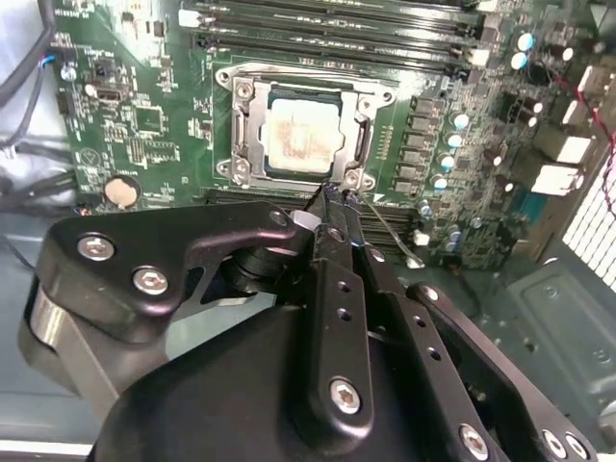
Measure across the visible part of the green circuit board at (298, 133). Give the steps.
Physical span ~ 28.6 cm
Opposite edges: (68, 133), (534, 133)
Span in the image = 534 - 68 = 466 px
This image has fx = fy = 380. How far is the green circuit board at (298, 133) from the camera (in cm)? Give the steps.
Distance = focal length * physical span / span in the image = 380 * 28.6 / 466 = 23.3 cm
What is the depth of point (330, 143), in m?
0.229
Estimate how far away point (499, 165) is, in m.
0.243
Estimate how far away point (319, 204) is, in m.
0.151
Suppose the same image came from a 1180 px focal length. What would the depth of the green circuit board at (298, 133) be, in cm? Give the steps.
Distance = focal length * physical span / span in the image = 1180 * 28.6 / 466 = 72.4 cm
